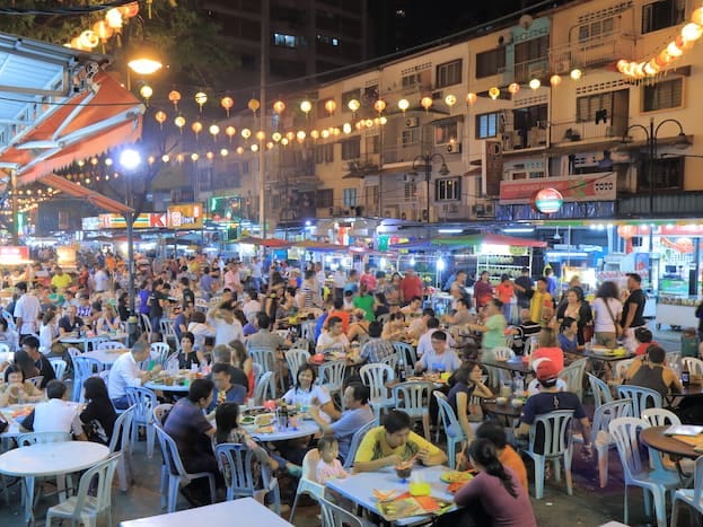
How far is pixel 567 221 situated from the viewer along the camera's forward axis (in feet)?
57.6

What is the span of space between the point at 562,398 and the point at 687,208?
1565cm

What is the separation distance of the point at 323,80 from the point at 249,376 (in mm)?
39432

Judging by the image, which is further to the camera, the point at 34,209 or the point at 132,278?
the point at 34,209

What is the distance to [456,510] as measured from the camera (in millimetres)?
4457

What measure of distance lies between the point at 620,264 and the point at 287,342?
42.2 ft

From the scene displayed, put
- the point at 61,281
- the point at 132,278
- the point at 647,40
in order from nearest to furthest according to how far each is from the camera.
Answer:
the point at 132,278, the point at 61,281, the point at 647,40

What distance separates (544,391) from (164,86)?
56.6ft

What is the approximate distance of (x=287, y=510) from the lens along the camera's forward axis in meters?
6.14

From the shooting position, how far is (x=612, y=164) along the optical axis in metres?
22.5

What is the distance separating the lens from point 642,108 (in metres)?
22.2

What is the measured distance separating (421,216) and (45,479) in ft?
82.6

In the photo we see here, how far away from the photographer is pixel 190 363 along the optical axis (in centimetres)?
901

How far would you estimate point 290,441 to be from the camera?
6.60m

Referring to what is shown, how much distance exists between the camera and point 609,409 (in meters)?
6.81

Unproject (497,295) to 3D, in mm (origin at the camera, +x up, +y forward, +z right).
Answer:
(-764, 15070, 3516)

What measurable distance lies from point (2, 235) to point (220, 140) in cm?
1571

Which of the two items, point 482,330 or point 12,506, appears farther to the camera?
point 482,330

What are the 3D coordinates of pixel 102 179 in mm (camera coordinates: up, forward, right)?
(4235, 31248, -12651)

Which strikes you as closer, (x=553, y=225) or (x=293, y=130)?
(x=553, y=225)

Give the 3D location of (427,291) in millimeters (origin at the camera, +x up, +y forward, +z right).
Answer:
(-856, 18876, 2291)

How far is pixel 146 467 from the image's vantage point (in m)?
7.41

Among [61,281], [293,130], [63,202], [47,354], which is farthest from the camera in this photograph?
[63,202]
